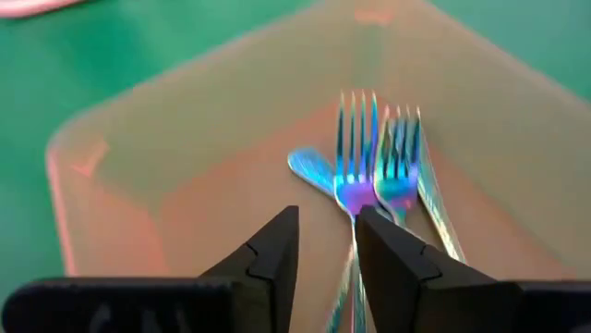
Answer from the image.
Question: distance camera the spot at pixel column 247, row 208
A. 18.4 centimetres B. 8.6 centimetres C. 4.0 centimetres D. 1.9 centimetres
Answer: A

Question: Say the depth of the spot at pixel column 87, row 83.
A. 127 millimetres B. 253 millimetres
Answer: B

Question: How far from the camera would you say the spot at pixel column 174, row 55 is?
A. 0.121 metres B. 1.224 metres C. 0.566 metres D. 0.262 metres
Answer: D

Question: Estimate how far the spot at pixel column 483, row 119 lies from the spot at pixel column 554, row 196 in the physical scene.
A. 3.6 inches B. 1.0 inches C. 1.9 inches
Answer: C

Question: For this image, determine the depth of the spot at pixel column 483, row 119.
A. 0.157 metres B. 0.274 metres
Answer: A

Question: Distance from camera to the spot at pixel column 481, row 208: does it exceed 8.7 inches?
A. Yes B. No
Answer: B

